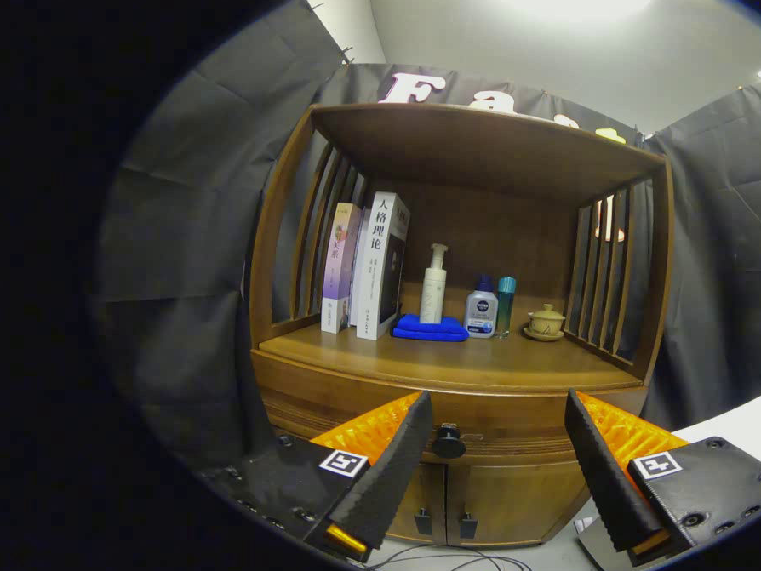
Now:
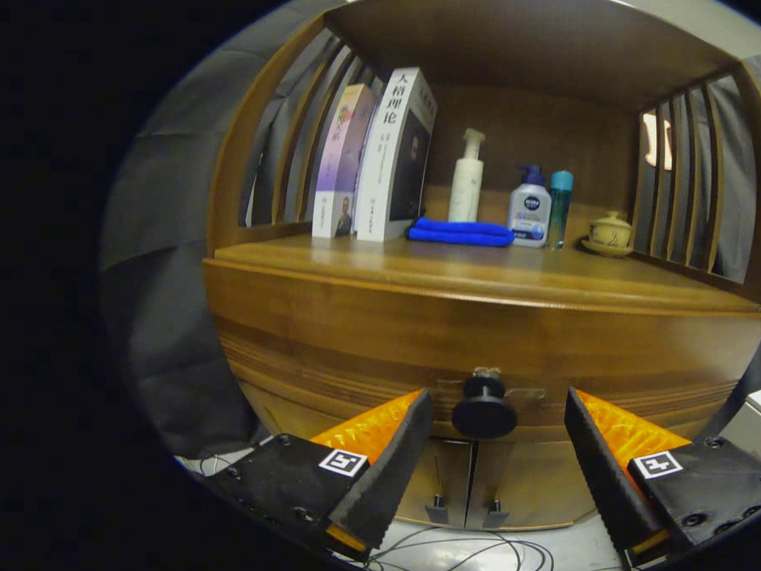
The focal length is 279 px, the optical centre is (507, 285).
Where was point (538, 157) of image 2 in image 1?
[492, 253]
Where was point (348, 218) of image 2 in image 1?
[346, 316]
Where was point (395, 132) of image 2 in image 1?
[381, 257]
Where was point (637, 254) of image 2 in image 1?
[570, 335]
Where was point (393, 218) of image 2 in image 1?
[381, 321]
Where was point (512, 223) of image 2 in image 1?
[468, 321]
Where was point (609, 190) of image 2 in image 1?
[550, 279]
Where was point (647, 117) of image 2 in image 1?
[584, 213]
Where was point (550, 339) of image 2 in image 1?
[485, 412]
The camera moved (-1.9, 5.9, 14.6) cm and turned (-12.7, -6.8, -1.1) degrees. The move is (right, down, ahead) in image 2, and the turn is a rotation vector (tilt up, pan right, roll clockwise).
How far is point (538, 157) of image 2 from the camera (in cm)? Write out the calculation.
In image 1: (492, 253)
Lens distortion: too large to triangulate
Depth by eye ≈ 48.2 cm
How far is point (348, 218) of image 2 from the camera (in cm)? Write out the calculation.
In image 1: (346, 316)
Lens distortion: too large to triangulate
Depth by eye ≈ 31.8 cm
